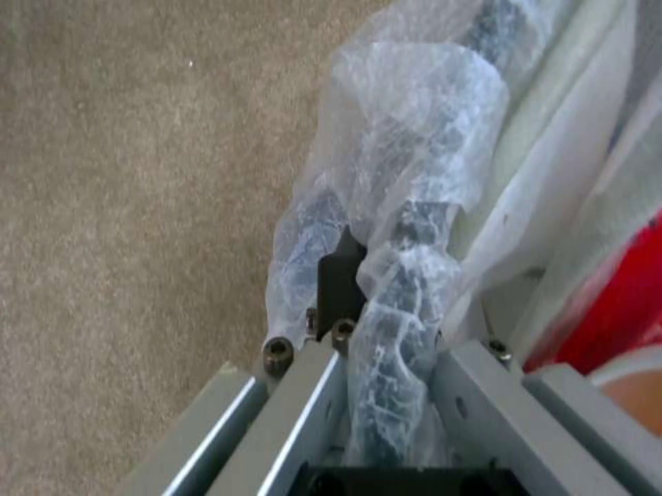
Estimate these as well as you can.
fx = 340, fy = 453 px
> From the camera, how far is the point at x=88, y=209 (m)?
0.36 m
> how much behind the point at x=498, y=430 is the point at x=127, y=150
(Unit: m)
0.30 m
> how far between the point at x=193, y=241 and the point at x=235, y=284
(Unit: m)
0.06 m
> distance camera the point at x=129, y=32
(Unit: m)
0.41 m
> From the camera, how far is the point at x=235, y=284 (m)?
0.36 m
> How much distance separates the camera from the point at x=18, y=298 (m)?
0.34 m
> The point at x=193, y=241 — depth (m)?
0.36 m
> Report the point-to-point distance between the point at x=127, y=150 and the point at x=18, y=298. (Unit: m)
0.16 m
